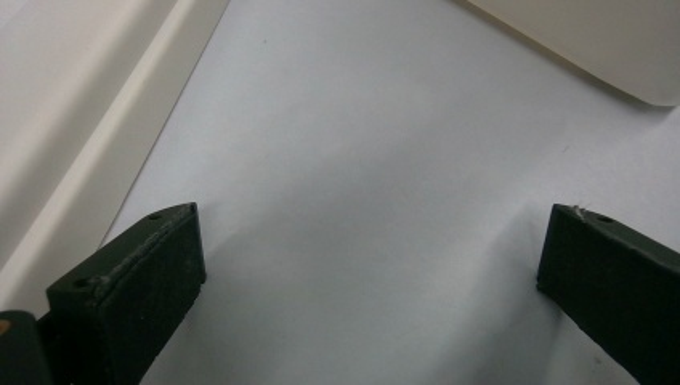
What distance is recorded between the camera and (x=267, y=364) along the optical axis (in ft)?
0.299

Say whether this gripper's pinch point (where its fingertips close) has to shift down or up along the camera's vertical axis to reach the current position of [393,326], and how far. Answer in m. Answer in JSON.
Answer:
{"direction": "down", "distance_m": 0.029}

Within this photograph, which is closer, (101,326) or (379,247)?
(101,326)

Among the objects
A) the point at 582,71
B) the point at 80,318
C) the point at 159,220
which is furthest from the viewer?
the point at 582,71

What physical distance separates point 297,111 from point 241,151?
25mm

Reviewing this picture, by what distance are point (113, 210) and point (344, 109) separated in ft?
0.258

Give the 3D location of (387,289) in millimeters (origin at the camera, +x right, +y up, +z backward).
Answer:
(13, -28, -99)

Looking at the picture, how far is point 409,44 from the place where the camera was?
138 mm

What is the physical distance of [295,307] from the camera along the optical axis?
97 millimetres

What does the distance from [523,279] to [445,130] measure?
0.177ft

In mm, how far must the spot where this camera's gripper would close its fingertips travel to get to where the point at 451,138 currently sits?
39

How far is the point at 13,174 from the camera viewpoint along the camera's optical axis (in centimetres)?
7.8

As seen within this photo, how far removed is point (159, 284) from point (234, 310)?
32 mm

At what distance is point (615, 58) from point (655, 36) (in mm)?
12

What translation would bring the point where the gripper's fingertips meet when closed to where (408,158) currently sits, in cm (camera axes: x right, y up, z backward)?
(1.3, 1.9, -0.3)

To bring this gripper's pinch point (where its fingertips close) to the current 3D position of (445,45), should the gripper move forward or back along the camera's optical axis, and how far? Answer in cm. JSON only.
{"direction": "forward", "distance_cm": 2.4}

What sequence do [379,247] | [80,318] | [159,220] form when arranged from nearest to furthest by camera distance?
[80,318] → [159,220] → [379,247]

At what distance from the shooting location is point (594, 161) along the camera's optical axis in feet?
0.382

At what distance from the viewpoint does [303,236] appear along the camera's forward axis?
0.347 feet

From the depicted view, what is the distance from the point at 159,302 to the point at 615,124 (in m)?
0.151

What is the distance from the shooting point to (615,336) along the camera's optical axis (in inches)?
2.60

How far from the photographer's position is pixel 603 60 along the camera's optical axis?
12.0 centimetres

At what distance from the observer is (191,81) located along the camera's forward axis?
0.129 m

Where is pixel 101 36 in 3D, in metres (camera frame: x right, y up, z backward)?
(-0.066, 0.044, -0.096)

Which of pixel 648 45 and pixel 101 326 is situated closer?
pixel 101 326

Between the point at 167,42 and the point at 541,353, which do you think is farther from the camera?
the point at 167,42

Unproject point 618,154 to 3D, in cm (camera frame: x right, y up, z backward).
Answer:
(9.4, 1.3, -11.7)
